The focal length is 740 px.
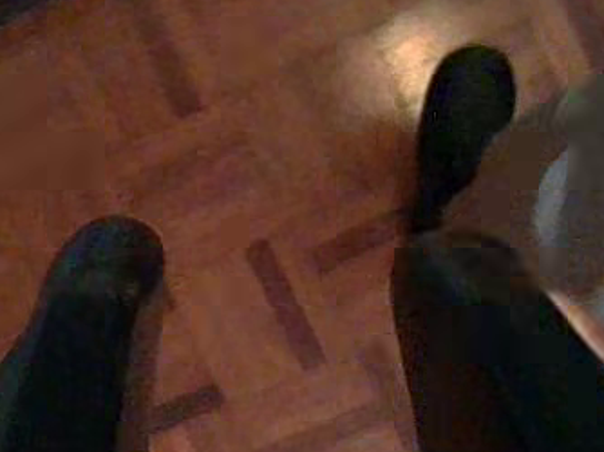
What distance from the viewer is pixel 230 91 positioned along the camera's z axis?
614 mm

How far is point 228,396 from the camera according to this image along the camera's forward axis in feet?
2.15

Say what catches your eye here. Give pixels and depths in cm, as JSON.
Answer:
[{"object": "parquet floor", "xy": [239, 18], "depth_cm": 60.4}]

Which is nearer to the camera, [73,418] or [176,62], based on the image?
[73,418]

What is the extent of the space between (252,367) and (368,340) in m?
0.10

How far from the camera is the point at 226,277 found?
63.8 centimetres

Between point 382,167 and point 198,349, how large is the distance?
22.4 centimetres

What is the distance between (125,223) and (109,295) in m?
0.02

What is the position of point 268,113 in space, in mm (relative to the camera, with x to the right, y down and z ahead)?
(-29, -94, 617)

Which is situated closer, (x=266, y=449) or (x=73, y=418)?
(x=73, y=418)

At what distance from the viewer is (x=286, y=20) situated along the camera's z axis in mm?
605

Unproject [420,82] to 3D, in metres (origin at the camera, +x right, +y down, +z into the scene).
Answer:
(0.095, -0.117, 0.615)

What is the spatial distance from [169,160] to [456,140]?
23.5 cm

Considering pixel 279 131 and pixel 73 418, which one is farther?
pixel 279 131

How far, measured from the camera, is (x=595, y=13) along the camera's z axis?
0.61 meters

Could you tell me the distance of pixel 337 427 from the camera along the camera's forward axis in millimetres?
660

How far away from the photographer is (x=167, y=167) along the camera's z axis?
0.62 m

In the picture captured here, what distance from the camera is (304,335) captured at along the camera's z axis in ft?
2.12
